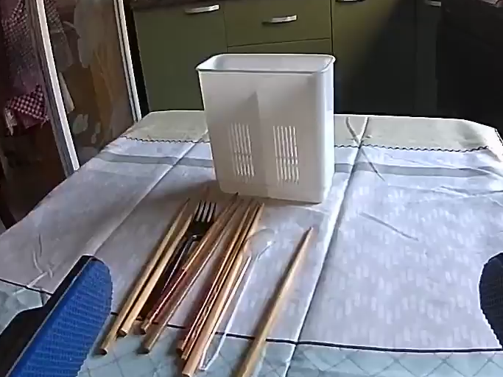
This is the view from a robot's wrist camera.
Consider two claims. First: the white plastic utensil caddy at (x=266, y=105) is farther from the lens than the wooden chopstick at (x=242, y=374). Second: the wooden chopstick at (x=242, y=374) is farther from the lens than the white plastic utensil caddy at (x=266, y=105). Which one is wrong, the first claim or the second claim? Answer in JSON.
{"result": "the second claim"}
If a grayscale depth render shows close things white and distant things black, which would be blacker, the wooden chopstick at (x=242, y=374) or the white plastic utensil caddy at (x=266, y=105)? Answer in JSON.
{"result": "the white plastic utensil caddy"}
Rejecting the object shown higher in the frame, which of the white plastic utensil caddy at (x=266, y=105) or the wooden chopstick at (x=242, y=374) would be chosen? Answer in JSON.
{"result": "the wooden chopstick"}
